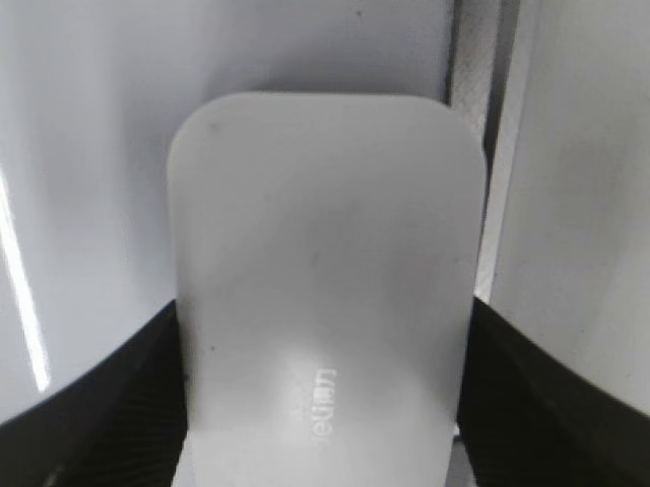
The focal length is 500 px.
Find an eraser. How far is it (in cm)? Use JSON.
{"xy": [326, 285], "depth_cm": 9.6}
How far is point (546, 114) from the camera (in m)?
0.13
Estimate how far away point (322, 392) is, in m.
0.10
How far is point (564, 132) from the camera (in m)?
0.14
